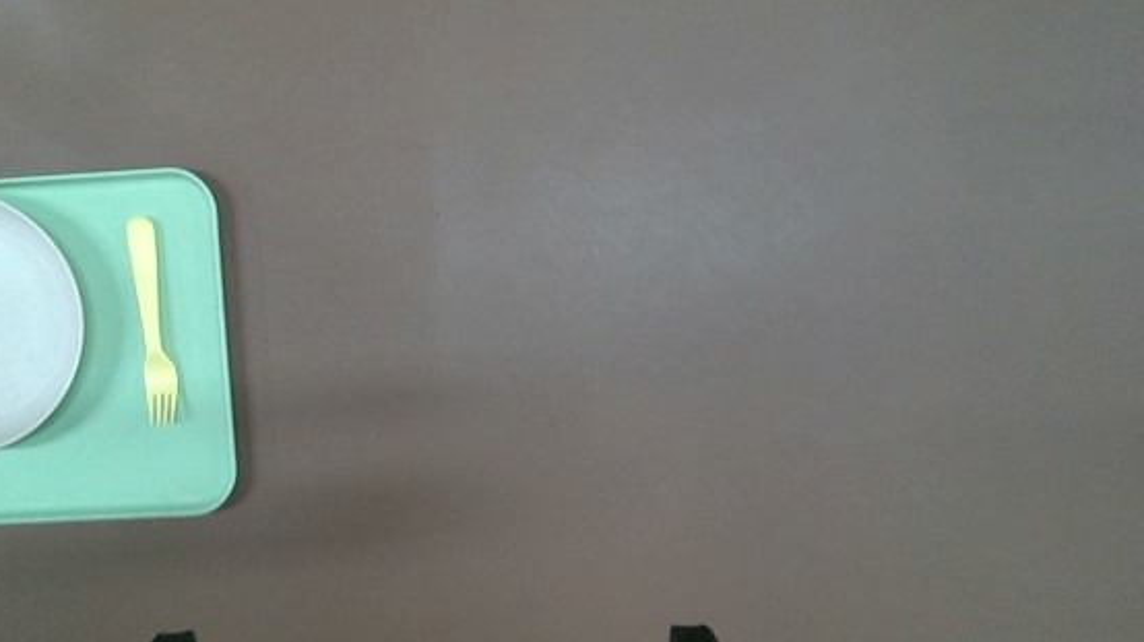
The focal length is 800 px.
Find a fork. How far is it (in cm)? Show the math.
Position in the image: (141, 236)
Opposite edges: (141, 217), (166, 423)
Apparent span = sqrt((166 - 141)^2 + (423 - 217)^2) = 208 px
Actual span ≈ 16.0 cm
Depth = focal length * actual span / apparent span = 800 * 16.0 / 208 = 61.5 cm
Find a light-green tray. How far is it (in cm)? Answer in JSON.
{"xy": [96, 463], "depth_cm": 62.0}
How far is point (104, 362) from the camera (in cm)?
61.5
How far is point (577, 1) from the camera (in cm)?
58.7
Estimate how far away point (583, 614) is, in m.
0.619
